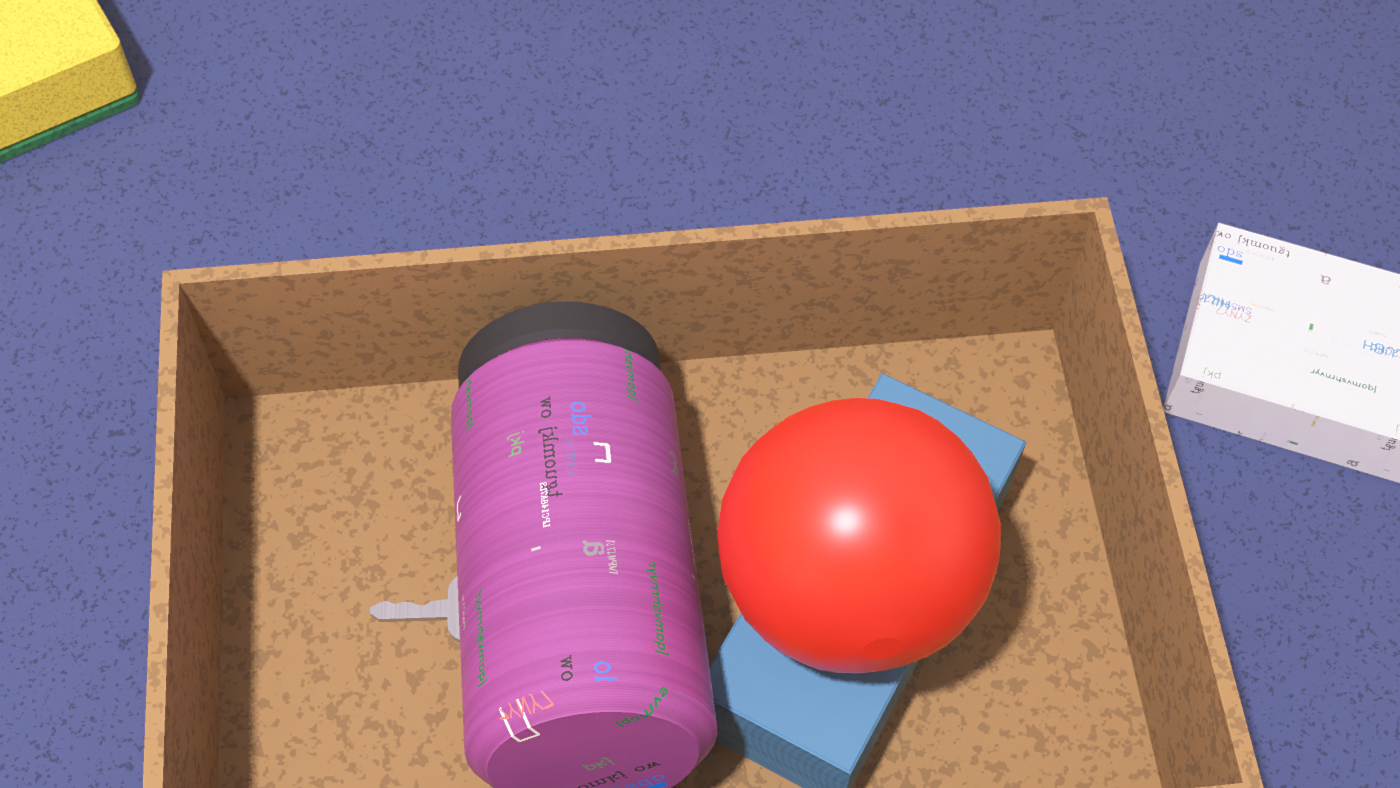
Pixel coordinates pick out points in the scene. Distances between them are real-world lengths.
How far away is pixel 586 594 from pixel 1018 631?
0.532 feet

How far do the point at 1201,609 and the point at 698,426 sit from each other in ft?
0.611

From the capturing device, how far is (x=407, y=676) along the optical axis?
59.4 cm

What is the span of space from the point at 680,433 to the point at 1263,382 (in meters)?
0.196

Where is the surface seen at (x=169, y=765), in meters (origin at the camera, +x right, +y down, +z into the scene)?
(-0.145, 0.101, 0.511)

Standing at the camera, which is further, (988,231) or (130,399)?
(130,399)

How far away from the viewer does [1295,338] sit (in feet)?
2.085

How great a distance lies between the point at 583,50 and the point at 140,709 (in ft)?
0.982

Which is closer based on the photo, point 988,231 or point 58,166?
point 988,231

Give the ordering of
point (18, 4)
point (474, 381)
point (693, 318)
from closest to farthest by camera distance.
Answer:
point (474, 381) < point (693, 318) < point (18, 4)

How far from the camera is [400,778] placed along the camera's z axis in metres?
0.578

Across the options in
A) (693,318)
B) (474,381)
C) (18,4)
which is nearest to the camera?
(474,381)

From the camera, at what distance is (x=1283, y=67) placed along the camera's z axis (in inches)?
28.70

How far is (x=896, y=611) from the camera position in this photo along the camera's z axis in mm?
506

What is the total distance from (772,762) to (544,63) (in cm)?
29.4

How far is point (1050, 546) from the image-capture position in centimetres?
62.1

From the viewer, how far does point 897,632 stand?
512 mm

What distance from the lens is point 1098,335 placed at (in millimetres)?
608

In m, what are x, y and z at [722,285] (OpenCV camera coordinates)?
(0.007, -0.036, 0.615)

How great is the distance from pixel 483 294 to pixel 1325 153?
0.329m

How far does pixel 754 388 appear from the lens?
0.649 m

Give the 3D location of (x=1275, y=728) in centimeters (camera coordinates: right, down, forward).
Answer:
(18.3, 10.6, 59.5)

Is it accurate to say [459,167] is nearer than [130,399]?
No
